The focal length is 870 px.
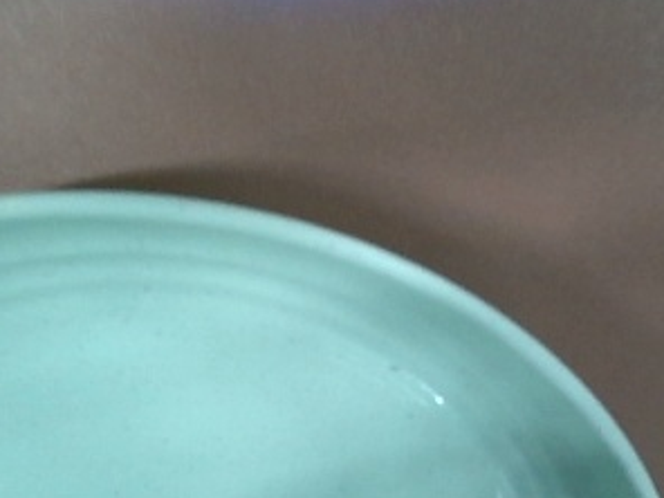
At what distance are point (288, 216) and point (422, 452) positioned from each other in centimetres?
5.0

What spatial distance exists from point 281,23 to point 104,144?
34 millimetres

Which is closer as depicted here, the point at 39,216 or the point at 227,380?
the point at 39,216

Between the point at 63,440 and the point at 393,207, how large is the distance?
2.76 inches

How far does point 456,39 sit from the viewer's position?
0.469 ft

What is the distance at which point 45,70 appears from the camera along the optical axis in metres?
0.14

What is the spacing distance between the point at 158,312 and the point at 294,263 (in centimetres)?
2.7

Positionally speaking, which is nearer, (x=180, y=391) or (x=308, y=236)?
(x=308, y=236)

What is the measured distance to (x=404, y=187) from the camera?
14.9cm

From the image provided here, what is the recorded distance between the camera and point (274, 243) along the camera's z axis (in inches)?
5.16

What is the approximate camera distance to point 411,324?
0.14 m

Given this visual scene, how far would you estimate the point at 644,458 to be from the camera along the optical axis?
6.49 inches

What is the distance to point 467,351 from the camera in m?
0.14

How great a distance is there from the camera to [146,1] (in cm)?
14.0

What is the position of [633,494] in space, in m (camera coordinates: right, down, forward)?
(0.052, 0.042, 0.141)

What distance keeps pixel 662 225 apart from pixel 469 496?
0.204 ft

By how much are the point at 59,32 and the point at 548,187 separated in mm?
81

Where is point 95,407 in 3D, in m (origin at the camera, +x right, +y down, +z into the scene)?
(-0.040, 0.027, 0.154)

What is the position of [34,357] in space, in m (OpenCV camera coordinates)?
(-0.049, 0.018, 0.150)

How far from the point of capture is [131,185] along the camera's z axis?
14.8 centimetres
